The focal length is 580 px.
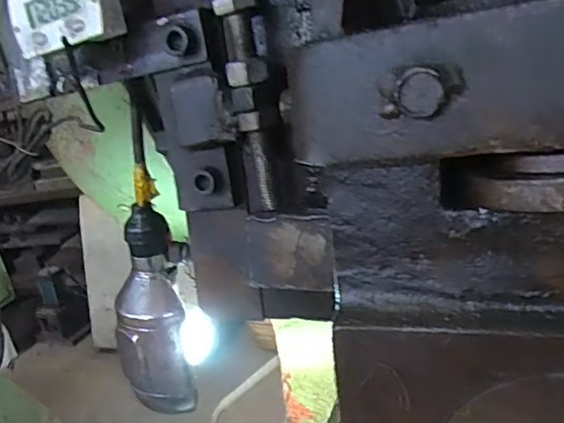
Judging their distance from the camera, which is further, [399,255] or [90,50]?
[90,50]

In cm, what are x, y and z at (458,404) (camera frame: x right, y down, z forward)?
(8.1, 9.0, 27.4)

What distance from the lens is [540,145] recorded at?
24.0 cm

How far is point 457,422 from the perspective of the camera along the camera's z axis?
276 mm

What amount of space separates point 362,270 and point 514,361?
7.7 cm

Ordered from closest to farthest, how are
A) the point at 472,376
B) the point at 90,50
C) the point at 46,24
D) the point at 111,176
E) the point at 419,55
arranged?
the point at 419,55 < the point at 472,376 < the point at 46,24 < the point at 90,50 < the point at 111,176

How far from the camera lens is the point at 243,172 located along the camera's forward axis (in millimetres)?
401

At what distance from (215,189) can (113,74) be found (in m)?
0.106

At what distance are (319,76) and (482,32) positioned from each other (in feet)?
0.211

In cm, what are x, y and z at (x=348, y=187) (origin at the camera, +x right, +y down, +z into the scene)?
(3.0, -1.1, 28.0)

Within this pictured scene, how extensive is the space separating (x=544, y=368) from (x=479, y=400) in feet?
0.101

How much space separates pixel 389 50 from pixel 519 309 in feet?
0.417

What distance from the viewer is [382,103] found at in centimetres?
25.3

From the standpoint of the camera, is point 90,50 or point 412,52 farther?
point 90,50

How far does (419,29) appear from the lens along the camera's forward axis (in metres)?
0.243

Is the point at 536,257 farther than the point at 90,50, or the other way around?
the point at 90,50

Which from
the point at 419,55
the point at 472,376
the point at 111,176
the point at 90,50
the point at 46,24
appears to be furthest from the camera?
the point at 111,176

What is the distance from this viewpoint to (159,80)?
1.281 feet

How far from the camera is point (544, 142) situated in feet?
0.785

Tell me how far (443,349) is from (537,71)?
0.398ft

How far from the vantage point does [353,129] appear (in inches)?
10.25

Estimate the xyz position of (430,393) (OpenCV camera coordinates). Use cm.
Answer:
(6.9, 8.6, 27.6)

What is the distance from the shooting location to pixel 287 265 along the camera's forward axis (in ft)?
1.220
